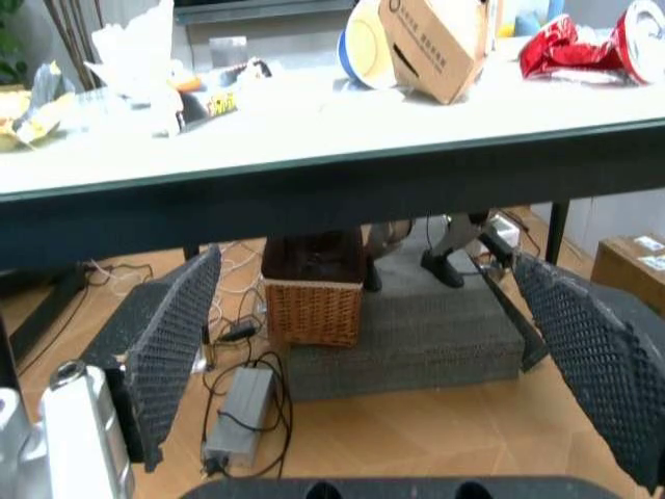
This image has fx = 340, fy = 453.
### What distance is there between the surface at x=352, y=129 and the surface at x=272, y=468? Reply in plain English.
approx 34.9 inches

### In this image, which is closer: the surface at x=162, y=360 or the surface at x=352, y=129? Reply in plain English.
It's the surface at x=162, y=360.

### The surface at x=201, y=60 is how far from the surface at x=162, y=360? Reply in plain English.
roughly 106.7 inches

